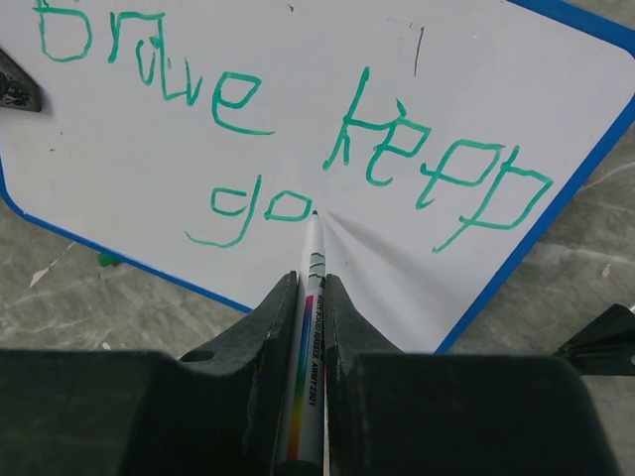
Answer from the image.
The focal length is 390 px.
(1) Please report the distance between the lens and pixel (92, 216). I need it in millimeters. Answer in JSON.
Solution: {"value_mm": 240}
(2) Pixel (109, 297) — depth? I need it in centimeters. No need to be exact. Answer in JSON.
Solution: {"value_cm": 31}
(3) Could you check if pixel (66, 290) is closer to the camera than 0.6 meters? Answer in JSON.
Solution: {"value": true}
